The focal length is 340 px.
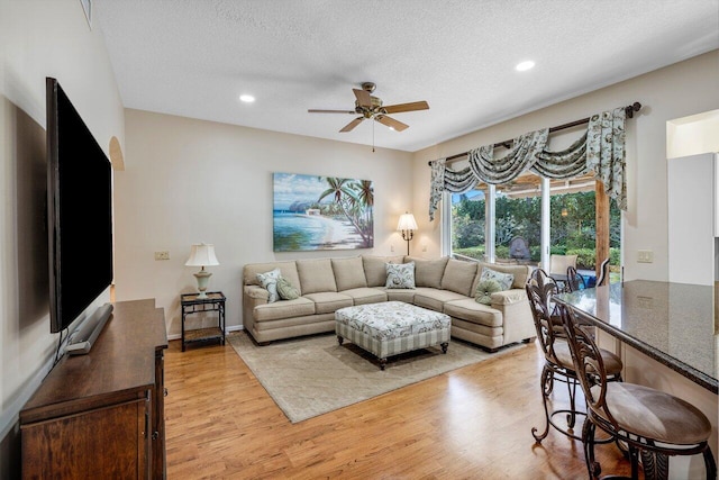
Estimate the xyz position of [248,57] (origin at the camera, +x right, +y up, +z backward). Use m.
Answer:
(-0.93, 1.54, -2.88)

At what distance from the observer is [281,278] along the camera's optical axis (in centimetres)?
450

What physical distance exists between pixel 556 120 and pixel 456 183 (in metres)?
1.65

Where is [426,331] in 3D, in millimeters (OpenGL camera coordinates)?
(689, -939, -3512)

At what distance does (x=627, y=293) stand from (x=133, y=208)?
4.89m

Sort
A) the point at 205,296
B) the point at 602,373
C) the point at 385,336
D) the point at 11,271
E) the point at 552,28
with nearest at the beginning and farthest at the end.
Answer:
the point at 11,271, the point at 602,373, the point at 552,28, the point at 385,336, the point at 205,296

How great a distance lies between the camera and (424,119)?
4.50 m

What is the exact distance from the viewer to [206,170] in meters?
4.50

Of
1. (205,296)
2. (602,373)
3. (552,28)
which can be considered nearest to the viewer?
(602,373)

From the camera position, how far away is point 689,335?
4.53ft

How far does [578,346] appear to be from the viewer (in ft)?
4.76

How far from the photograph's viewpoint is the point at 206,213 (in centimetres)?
450

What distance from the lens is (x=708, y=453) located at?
1256 mm

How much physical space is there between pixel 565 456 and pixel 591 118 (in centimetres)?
322

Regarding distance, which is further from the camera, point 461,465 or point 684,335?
point 461,465

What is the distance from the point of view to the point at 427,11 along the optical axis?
228 centimetres

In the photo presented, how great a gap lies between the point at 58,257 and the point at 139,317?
98cm

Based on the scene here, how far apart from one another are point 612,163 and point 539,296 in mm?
2244

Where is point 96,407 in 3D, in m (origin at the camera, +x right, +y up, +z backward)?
(-0.75, -0.48, -0.97)

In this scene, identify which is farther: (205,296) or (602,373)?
(205,296)

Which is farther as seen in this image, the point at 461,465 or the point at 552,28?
the point at 552,28

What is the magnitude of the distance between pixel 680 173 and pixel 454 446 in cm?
282

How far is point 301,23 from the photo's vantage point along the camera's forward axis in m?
2.40
